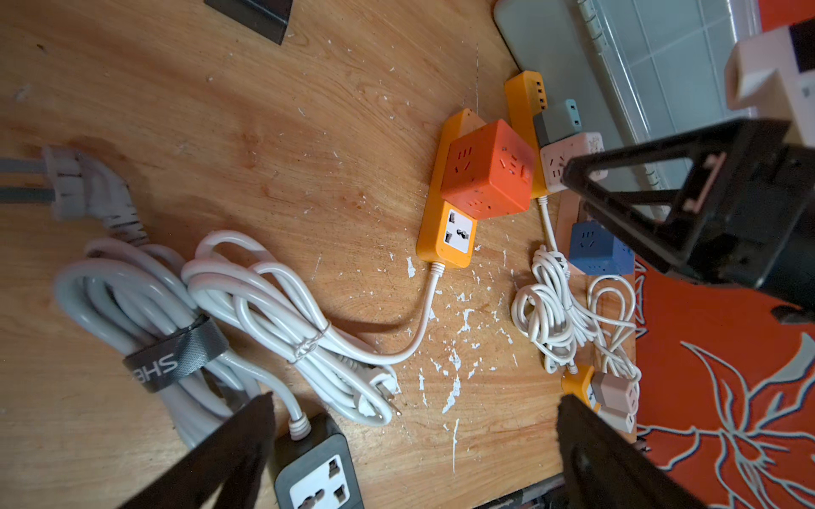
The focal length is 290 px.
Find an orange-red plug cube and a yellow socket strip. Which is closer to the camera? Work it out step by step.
Orange-red plug cube: pixel (490, 158), depth ~ 23.3 cm
Yellow socket strip: pixel (524, 90), depth ~ 37.2 cm
Comparison: 23.3 < 37.2
Closer: orange-red plug cube
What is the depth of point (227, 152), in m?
0.196
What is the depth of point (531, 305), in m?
0.384
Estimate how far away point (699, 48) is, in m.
0.304
